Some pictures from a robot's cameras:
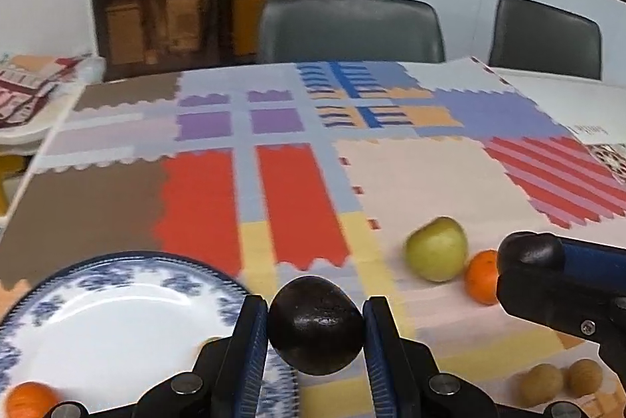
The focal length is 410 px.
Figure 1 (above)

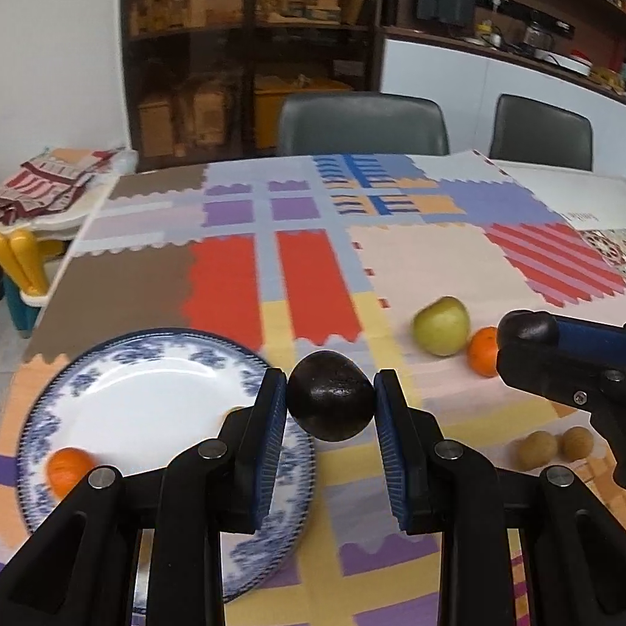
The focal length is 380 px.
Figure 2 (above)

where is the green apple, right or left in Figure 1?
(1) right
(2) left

1

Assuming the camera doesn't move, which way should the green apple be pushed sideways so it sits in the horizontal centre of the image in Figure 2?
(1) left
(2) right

1

